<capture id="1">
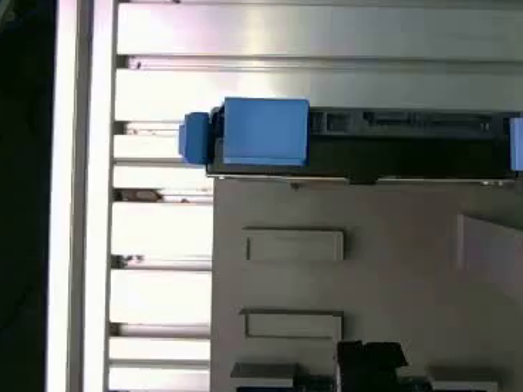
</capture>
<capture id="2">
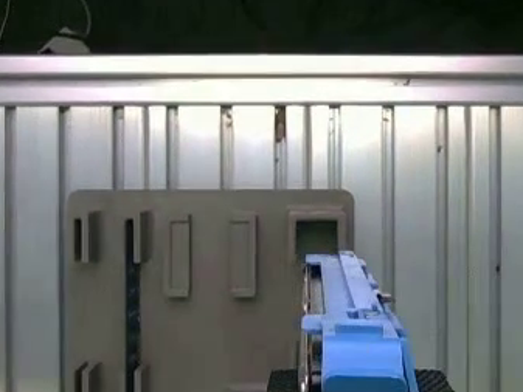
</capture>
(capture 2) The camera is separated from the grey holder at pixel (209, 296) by 452 millimeters.
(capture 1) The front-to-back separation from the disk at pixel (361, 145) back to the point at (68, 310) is 176 millimeters.
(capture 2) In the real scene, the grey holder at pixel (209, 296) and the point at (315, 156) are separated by 128 millimeters, point to point.
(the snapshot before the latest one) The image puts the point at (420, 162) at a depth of 174 millimeters.
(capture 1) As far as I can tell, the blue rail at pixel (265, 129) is 175 millimeters from the camera.
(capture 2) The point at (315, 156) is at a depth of 452 millimeters.
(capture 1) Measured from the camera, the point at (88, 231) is 350 millimeters away.
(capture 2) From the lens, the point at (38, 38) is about 1298 millimeters away.
